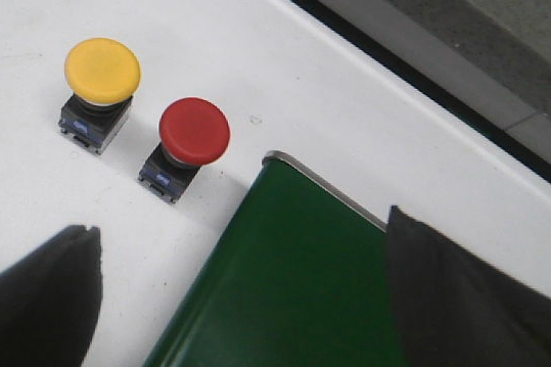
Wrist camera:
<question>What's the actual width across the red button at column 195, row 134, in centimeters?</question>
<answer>around 3.7 cm</answer>
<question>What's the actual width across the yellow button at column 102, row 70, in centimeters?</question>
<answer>around 3.7 cm</answer>
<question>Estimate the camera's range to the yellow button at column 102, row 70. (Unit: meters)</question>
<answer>around 0.261 m</answer>
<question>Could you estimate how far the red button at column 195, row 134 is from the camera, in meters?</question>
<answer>around 0.262 m</answer>
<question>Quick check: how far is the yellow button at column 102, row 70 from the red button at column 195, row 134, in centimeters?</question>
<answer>around 5.8 cm</answer>
